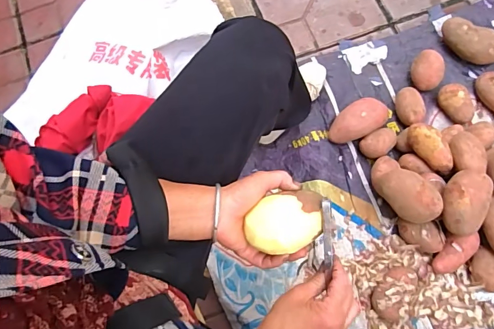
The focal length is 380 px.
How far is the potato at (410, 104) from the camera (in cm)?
87.5
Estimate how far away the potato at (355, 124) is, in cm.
86.1
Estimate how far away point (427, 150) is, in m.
0.773
